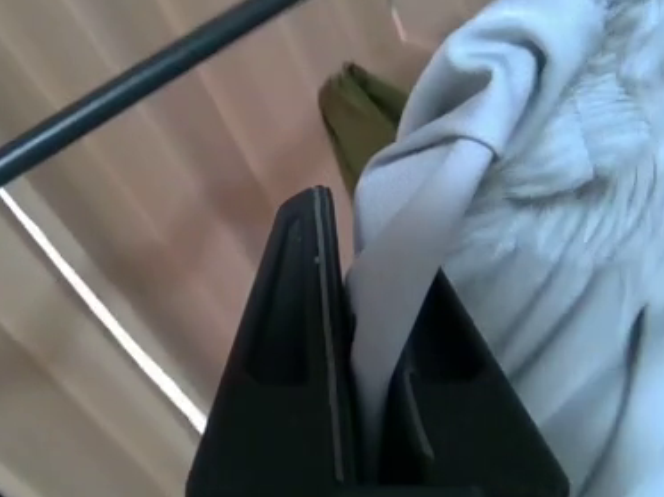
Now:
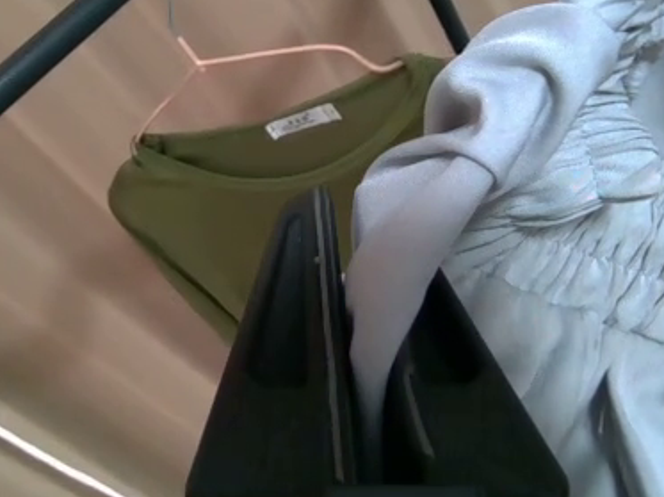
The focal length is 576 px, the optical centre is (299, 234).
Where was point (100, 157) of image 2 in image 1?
[256, 101]
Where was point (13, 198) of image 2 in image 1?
[175, 120]
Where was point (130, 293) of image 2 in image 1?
[248, 231]
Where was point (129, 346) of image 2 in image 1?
[234, 279]
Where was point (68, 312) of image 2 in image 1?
[192, 234]
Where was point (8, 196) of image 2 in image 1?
[171, 117]
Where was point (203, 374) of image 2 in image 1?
hidden
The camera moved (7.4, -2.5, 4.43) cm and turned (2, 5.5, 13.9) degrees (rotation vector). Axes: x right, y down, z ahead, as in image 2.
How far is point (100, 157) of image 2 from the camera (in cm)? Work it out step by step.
Same point in image 1: (256, 101)
Lens distortion: small
Without the rotation = (256, 101) rotated by (-2, -5.5, -13.9) degrees = (172, 141)
Disparity in x = 172 − 100 = 72 px
Pixels from centre = 172 − 299 = -127 px
Depth = (focal length × move right − pixels from centre × move ahead) ÷ disparity = (576 × 7.4 − (-127) × 4.43) ÷ 72 = (4262.4 − (-562.61)) ÷ 72 = 4825.01 ÷ 72 = 67.0 cm
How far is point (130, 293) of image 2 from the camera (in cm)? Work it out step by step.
Same point in image 1: (248, 231)
Lens distortion: small
Without the rotation = (248, 231) rotated by (-2, -5.5, -13.9) degrees = (195, 270)
Disparity in x = 195 − 130 = 65 px
Pixels from centre = 195 − 299 = -104 px
Depth = (focal length × move right − pixels from centre × move ahead) ÷ disparity = (576 × 7.4 − (-104) × 4.43) ÷ 65 = (4262.4 − (-460.72)) ÷ 65 = 4723.12 ÷ 65 = 72.7 cm
